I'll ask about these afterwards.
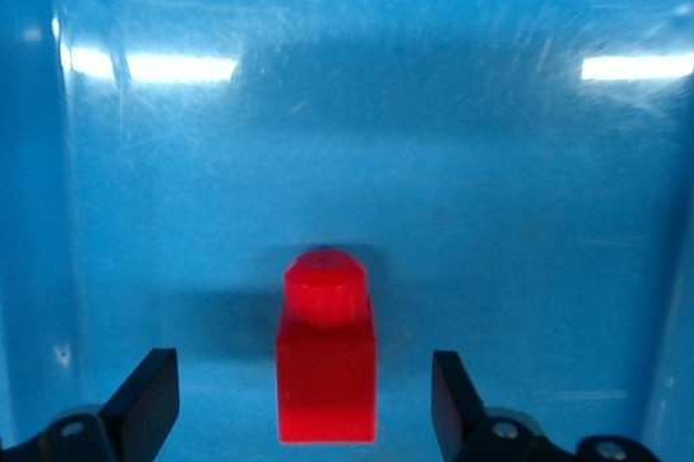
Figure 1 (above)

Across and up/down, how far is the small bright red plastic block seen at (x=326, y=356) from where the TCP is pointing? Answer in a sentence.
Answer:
The sideways and vertical offset from the gripper's axis to the small bright red plastic block seen at (x=326, y=356) is 0.8cm to the right and 1.5cm up.
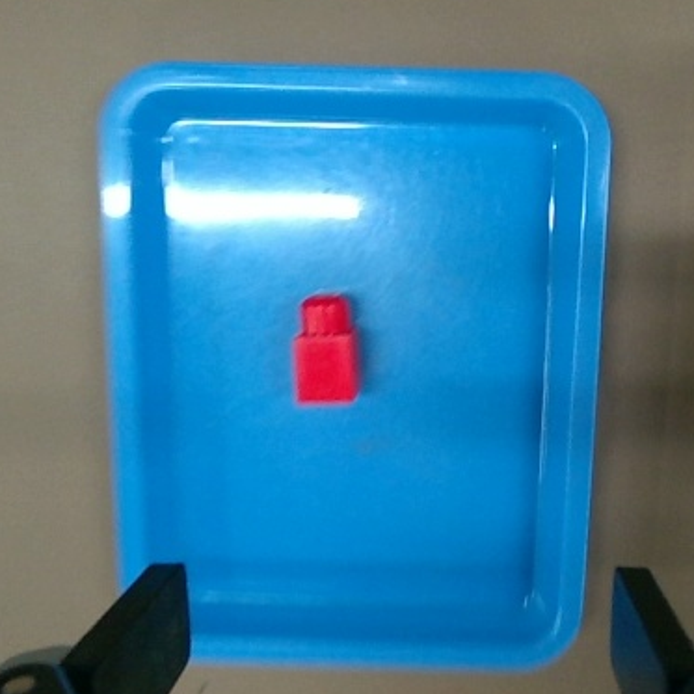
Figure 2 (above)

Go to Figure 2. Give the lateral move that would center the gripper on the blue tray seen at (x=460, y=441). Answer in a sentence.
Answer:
The sideways correction needed to align the end effector with the blue tray seen at (x=460, y=441) is 1.9cm to the right.
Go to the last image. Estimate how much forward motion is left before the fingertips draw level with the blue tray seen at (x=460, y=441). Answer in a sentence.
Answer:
Only counting the approach direction, the blue tray seen at (x=460, y=441) is forward of the fingertip plane by 25.8cm.
